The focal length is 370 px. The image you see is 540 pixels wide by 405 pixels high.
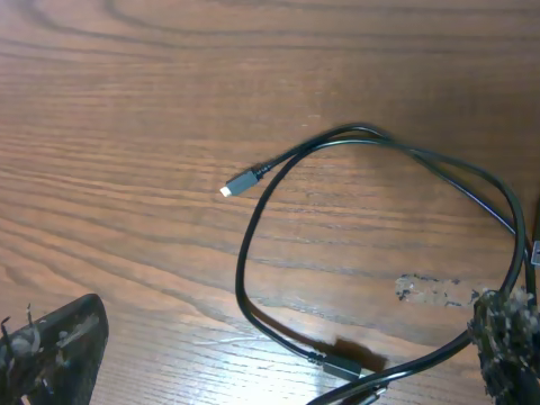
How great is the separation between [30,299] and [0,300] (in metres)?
0.03

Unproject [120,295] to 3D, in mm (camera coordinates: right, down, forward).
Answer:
(-110, 69, 274)

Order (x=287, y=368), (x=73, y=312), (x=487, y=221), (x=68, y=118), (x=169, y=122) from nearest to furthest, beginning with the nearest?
1. (x=73, y=312)
2. (x=487, y=221)
3. (x=287, y=368)
4. (x=169, y=122)
5. (x=68, y=118)

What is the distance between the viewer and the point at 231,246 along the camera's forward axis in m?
0.25

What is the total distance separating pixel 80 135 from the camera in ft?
0.99

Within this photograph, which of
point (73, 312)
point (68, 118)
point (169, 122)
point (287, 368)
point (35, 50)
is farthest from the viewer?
point (35, 50)

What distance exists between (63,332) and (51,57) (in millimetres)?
326

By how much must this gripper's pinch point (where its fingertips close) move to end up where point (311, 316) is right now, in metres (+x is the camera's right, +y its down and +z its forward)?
(0.023, 0.037, 0.134)

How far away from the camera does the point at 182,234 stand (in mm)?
264

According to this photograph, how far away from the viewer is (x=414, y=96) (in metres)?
0.22

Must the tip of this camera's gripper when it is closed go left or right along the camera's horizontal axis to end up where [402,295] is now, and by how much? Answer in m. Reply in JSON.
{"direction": "right", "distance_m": 0.075}

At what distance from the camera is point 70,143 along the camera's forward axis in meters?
0.30

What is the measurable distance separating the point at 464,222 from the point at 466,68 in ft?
0.31

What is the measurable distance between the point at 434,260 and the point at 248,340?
0.13 m

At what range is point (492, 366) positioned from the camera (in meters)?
0.09

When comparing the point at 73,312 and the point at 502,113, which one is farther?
the point at 502,113

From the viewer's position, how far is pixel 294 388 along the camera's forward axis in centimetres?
22.7

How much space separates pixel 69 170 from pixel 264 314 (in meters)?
0.20

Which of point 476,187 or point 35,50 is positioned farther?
point 35,50

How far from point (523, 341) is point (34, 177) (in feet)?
1.15

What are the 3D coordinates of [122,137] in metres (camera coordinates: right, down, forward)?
(-0.116, -0.051, 0.290)

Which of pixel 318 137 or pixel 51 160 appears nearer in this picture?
pixel 318 137

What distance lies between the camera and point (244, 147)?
0.26 meters

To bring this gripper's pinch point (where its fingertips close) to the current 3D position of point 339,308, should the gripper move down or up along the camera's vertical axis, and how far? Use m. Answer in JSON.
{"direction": "down", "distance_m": 0.031}

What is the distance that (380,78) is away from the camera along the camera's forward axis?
0.23m

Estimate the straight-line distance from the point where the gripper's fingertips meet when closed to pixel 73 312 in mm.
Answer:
50

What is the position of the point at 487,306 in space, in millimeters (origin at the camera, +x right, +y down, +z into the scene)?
(54, 26, 87)
